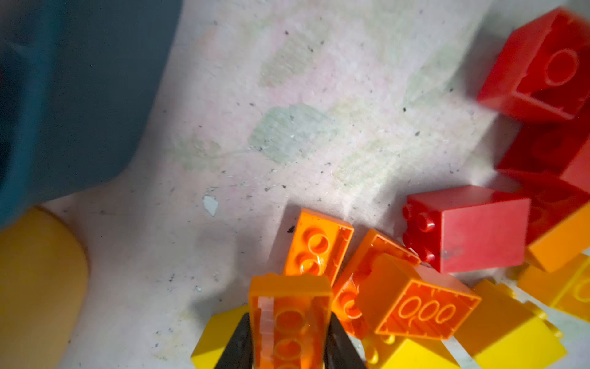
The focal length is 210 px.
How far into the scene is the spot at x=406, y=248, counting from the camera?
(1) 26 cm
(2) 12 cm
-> 2
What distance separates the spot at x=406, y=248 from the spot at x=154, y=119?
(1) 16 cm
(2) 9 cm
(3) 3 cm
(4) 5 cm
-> 1
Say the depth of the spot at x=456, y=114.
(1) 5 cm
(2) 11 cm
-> 2
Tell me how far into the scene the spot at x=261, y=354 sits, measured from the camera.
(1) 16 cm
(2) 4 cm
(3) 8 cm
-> 3
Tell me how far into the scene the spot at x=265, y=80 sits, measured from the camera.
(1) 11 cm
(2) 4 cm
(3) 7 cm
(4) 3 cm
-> 1
